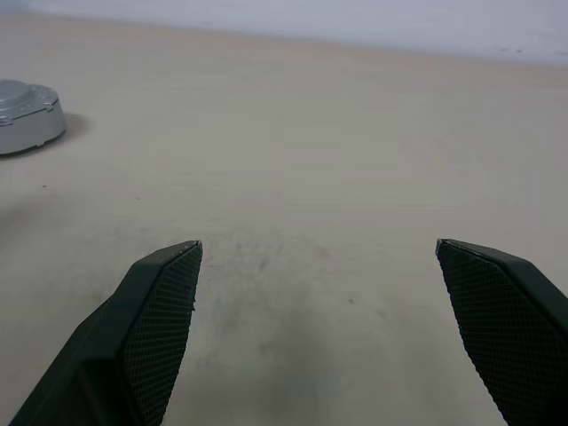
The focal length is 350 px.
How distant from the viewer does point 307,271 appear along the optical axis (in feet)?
0.57

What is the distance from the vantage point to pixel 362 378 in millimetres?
129

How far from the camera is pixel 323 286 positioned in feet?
0.55

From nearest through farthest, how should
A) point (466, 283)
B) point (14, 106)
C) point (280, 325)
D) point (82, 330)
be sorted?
point (82, 330), point (466, 283), point (280, 325), point (14, 106)

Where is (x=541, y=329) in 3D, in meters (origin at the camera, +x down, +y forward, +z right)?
(0.022, 0.064, 0.048)

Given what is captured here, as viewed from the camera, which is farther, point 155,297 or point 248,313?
point 248,313

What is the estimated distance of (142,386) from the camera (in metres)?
0.06

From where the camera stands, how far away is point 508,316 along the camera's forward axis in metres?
0.07

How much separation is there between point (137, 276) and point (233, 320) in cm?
8.5

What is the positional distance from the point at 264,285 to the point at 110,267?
2.95 inches

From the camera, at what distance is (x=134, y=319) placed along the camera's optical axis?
6.3cm

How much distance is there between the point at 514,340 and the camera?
0.232 ft

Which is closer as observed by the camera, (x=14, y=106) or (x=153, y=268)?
(x=153, y=268)

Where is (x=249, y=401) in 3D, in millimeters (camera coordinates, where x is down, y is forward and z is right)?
(66, 122, -10)

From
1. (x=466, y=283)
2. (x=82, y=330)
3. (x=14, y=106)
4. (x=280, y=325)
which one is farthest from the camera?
(x=14, y=106)

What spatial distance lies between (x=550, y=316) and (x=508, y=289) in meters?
0.01

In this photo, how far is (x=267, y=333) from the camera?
0.15 m

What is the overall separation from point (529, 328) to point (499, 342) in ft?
0.03

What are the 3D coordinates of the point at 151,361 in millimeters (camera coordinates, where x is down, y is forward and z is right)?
(29, 67, -25)

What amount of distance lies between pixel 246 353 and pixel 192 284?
2.26 inches

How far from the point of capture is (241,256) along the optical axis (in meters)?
0.18

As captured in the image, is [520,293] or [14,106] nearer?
[520,293]

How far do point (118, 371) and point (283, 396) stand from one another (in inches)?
3.26
